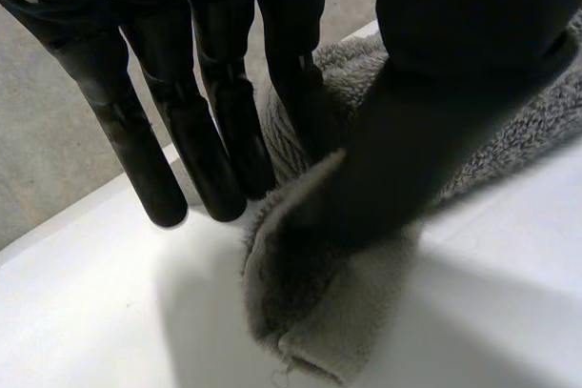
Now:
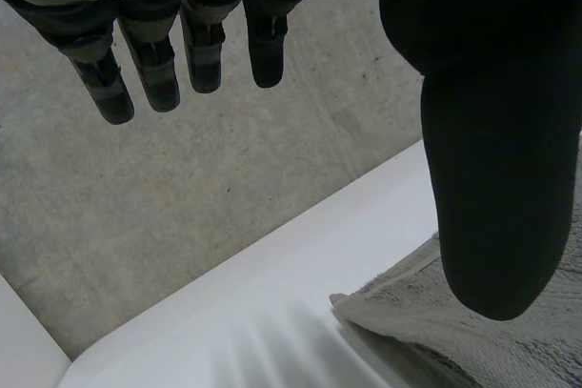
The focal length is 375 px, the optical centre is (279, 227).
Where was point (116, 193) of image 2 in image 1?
[18, 66]
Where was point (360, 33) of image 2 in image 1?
out of view
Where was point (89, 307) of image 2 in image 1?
[1, 202]
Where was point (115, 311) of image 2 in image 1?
[34, 206]
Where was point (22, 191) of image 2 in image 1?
out of view
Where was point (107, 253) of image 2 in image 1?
[15, 139]
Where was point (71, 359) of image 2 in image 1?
out of view
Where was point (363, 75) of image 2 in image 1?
out of view
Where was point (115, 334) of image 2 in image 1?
[36, 230]
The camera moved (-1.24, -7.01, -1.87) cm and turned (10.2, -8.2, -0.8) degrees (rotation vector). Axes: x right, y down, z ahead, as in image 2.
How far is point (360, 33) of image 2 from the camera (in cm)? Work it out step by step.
In image 1: out of view, so can't triangulate
Depth ~ 64.9 cm
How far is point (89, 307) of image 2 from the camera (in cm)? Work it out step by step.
In image 1: (1, 202)
Lens distortion: small
Without the rotation = (1, 202) rotated by (-10.2, 8.2, 0.8) degrees = (76, 265)
Shift in y = 265 - 307 = -42 px
Pixels from centre = 265 - 227 = 38 px
Depth = (focal length * move down - pixels from centre * move ahead) / shift = (375 * (-7.01) - 38 * (-1.87)) / (-42) = (-2628.75 - (-71.06)) / (-42) = -2557.69 / (-42) = 60.9 cm
